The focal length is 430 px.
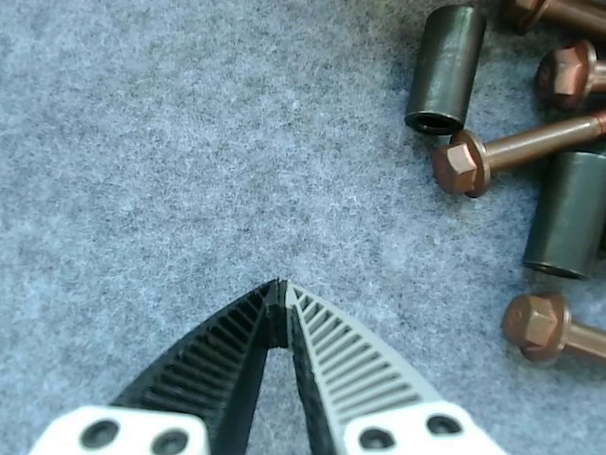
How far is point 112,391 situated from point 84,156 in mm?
68

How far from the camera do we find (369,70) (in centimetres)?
12.8

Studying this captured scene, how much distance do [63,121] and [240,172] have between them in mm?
55

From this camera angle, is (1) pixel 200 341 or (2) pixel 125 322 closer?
(1) pixel 200 341

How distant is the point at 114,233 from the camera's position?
0.415 ft

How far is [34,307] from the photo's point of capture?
0.410 feet

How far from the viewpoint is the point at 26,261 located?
0.126 metres

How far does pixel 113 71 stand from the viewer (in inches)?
5.11

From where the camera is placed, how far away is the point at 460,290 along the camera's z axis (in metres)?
0.123

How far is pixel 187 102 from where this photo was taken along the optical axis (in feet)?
0.423

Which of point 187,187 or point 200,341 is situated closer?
point 200,341

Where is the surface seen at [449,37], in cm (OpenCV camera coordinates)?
(4.1, -5.0, 11.6)

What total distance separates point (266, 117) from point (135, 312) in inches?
2.70

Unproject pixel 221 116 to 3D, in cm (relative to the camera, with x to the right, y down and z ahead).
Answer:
(-2.2, -3.2, 12.9)

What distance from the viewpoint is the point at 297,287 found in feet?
0.378

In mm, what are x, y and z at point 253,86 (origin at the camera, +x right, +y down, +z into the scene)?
(-13, -41, 129)

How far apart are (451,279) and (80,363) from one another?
0.108m

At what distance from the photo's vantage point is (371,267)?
0.124 metres

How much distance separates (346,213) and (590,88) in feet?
0.236

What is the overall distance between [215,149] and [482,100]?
3.14 inches
